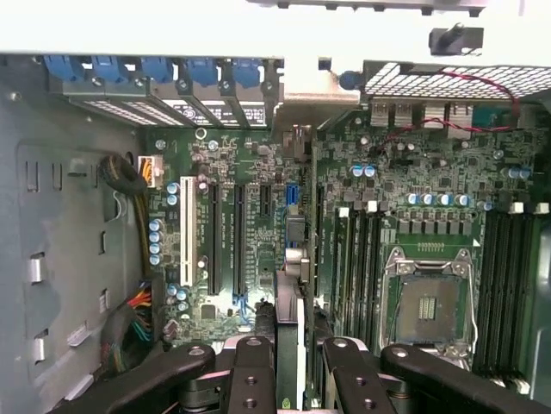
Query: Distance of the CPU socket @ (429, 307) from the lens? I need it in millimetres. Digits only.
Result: 283
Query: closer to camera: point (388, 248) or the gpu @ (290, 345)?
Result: gpu @ (290, 345)
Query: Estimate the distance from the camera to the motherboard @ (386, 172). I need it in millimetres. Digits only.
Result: 273
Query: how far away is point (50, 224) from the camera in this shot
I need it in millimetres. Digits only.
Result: 167
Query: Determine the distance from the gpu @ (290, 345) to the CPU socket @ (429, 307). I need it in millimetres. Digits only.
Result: 202
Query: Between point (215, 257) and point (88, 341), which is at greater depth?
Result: point (215, 257)
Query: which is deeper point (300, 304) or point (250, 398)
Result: point (300, 304)
